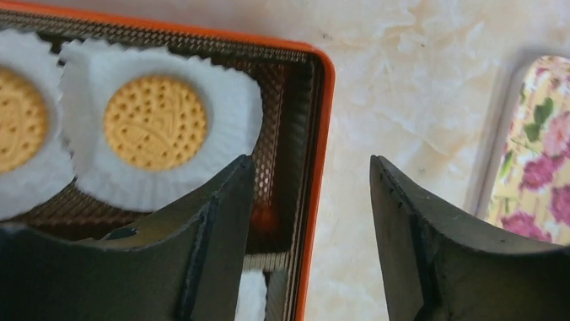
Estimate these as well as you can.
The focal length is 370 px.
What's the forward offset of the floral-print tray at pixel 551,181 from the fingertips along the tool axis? 0.074 m
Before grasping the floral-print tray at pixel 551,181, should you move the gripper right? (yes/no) Yes
